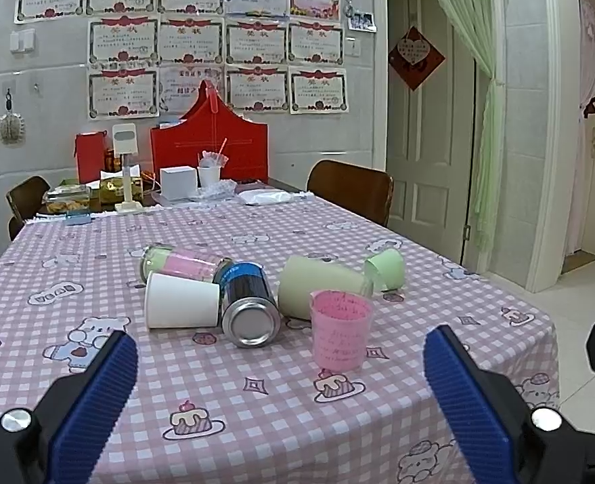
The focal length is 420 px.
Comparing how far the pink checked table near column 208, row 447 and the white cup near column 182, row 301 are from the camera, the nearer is the pink checked table.
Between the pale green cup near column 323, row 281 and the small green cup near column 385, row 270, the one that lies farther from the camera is the small green cup.
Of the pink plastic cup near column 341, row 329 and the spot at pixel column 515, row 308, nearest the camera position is the pink plastic cup near column 341, row 329.
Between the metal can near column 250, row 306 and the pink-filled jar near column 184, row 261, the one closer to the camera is the metal can.
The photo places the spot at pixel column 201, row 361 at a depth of 434 mm.
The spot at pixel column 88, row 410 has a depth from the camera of 82 mm.
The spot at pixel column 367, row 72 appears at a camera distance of 1805 mm.
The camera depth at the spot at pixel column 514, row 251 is 2362 mm.
